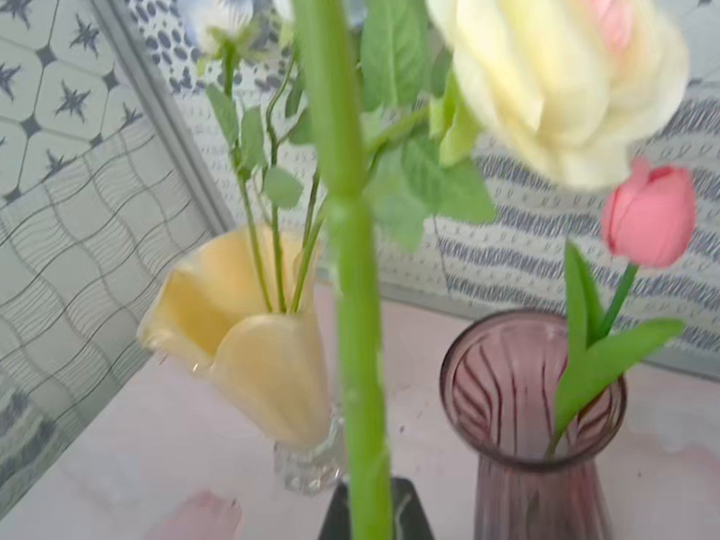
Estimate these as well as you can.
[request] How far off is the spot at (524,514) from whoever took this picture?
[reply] about 0.304 meters
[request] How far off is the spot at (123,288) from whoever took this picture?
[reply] about 0.709 meters
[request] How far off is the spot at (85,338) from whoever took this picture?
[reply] about 0.676 meters
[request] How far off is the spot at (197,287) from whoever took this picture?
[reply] about 0.435 meters
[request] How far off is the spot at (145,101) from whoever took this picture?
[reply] about 0.663 meters
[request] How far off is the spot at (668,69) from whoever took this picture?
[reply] about 0.148 meters
